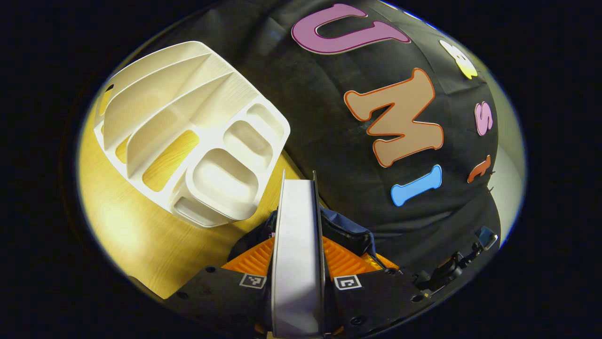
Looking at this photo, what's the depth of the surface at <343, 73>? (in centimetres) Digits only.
30.7
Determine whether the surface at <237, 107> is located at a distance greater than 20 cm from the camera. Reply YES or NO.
YES
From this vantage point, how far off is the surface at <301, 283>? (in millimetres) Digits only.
73
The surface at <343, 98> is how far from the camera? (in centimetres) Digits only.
36.3
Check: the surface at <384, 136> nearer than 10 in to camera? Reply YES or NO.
NO
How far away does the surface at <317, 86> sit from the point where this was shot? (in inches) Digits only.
14.1
